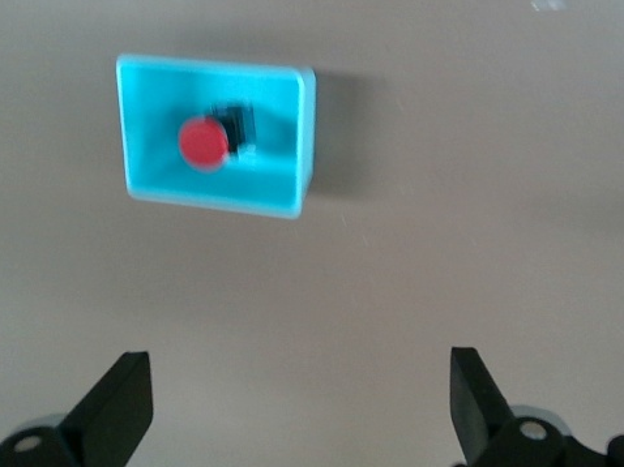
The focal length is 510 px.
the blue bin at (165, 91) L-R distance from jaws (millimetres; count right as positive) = -132
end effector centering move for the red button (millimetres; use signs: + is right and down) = (-87, -67)
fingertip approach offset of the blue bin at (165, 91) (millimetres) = 266
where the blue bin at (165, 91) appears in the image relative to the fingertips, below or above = above
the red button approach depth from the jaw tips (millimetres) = 211
